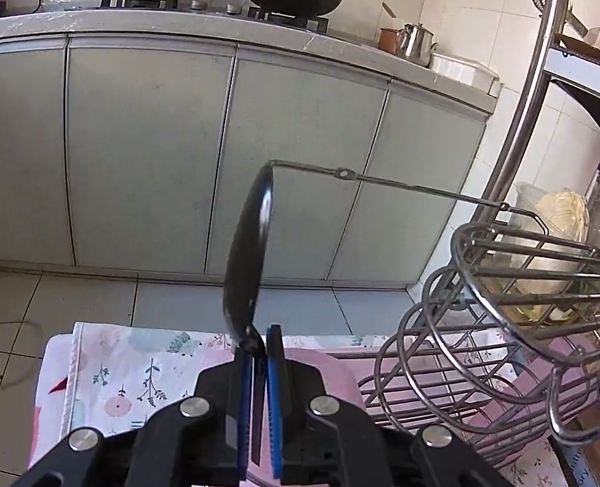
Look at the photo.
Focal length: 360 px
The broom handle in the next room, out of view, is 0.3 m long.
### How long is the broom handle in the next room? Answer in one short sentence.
The broom handle is 0.3 m long.

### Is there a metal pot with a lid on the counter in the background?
Yes, there is.

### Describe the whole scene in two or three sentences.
This is a kitchen with pale cabinets under a counter and a tiled floor. In front, a black gripper holds a dark utensil above a flower-patterned cloth with something pink on it. A metal wire rack stands on the right, with a pale, leafy vegetable behind it.

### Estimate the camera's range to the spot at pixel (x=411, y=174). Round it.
around 1.03 m

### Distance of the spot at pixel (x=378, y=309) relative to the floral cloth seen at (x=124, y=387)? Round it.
around 1.07 m

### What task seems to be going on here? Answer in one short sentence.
The gripper seems to be moving a dark metal spoon or ladle near a wire rack.

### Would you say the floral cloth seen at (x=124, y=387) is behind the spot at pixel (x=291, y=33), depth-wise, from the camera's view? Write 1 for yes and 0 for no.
0

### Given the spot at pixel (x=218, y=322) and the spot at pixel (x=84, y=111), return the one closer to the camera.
the spot at pixel (x=84, y=111)

